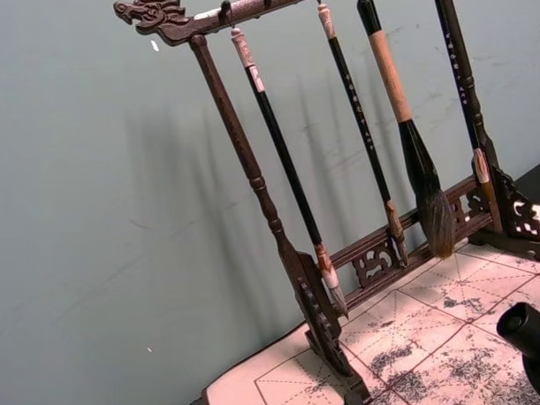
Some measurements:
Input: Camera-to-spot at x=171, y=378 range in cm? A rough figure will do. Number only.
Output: 52
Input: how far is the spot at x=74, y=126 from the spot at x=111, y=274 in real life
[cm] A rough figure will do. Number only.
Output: 20
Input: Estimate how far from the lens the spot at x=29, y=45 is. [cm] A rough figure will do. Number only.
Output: 42
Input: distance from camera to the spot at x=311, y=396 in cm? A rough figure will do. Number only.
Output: 43
